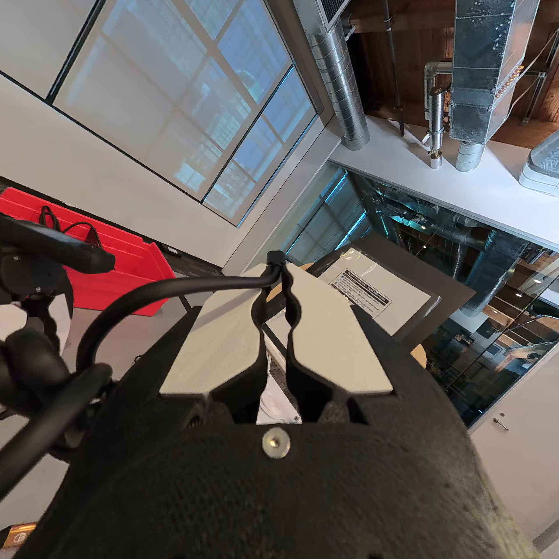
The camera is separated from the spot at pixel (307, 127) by 345 cm.
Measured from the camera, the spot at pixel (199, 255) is 351 cm away.
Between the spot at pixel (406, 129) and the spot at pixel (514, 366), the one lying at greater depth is the spot at pixel (514, 366).
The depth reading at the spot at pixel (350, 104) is 272 cm.
